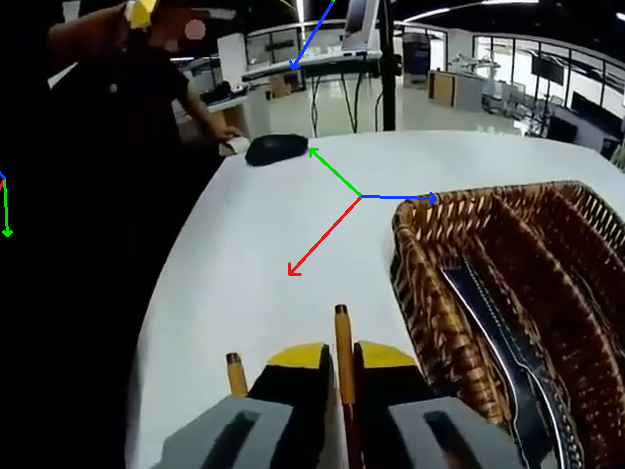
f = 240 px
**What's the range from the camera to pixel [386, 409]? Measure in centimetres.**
5.7 cm

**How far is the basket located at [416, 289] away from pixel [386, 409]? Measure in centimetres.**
6.8 cm

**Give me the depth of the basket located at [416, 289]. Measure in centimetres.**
11.0 cm

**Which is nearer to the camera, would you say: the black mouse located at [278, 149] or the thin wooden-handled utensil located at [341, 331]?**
the thin wooden-handled utensil

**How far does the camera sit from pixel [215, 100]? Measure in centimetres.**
166.9 cm

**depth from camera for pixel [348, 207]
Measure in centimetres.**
23.1 cm

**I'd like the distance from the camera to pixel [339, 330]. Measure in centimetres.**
11.9 cm

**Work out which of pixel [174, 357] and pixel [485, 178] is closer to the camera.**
pixel [174, 357]

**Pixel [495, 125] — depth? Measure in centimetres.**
273.2 cm

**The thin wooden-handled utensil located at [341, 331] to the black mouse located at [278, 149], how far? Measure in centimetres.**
29.4 cm

